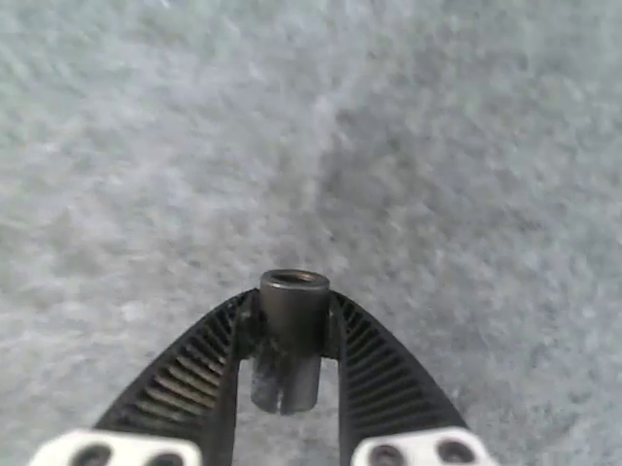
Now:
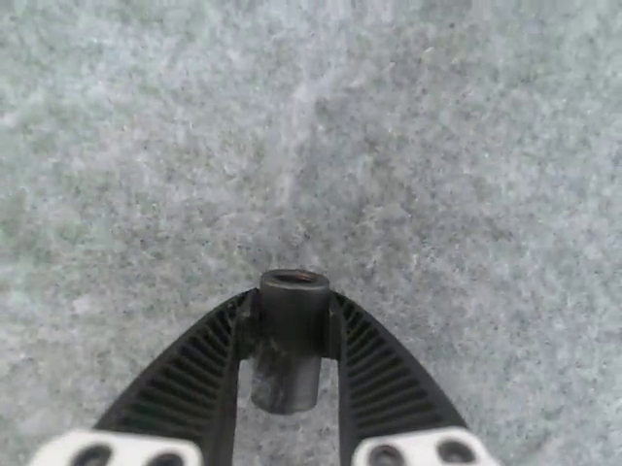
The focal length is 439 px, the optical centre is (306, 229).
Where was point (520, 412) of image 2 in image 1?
[547, 397]
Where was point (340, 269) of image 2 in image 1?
[366, 268]
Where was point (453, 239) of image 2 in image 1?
[479, 233]
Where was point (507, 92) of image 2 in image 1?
[537, 80]
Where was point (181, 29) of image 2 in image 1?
[203, 45]
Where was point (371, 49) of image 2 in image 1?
[392, 48]
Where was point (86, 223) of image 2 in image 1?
[128, 236]
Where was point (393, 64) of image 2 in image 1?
[414, 61]
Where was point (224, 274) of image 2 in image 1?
[257, 277]
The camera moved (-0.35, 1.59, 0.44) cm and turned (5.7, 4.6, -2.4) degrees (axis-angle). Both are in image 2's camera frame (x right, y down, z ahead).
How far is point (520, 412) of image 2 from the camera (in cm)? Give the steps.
Same point in image 1: (547, 397)
Lens distortion: small
Corrected for the turn = (547, 397) rotated by (-5.7, -4.6, 2.4) degrees = (504, 451)
Shift in y = 451 − 412 = 39 px
Pixels from centre = 451 − 229 = 222 px
Depth = (focal length × move down − pixels from centre × move ahead) / shift = (439 × 1.59 − 222 × 0.44) / 39 = (698.01 − 97.68) / 39 = 600.33 / 39 = 15.4 cm
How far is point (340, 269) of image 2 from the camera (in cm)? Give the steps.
Same point in image 1: (366, 268)
Lens distortion: small
Corrected for the turn = (366, 268) rotated by (-5.7, -4.6, 2.4) degrees = (328, 314)
Shift in y = 314 − 269 = 45 px
Pixels from centre = 314 − 229 = 85 px
Depth = (focal length × move down − pixels from centre × move ahead) / shift = (439 × 1.59 − 85 × 0.44) / 45 = (698.01 − 37.4) / 45 = 660.61 / 45 = 14.7 cm
